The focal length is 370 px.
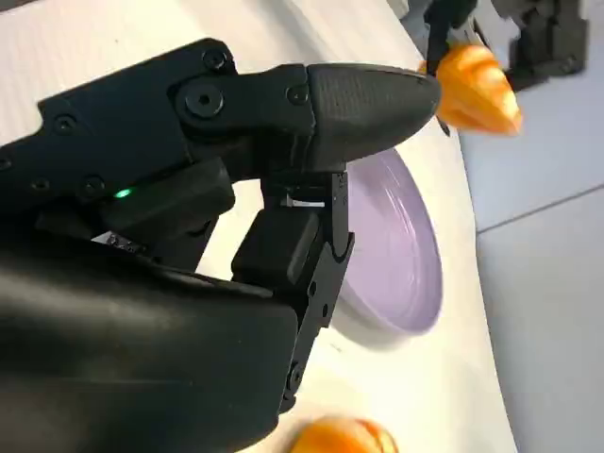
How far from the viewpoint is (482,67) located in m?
0.228

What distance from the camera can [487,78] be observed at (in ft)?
0.740

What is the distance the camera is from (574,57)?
23.9cm
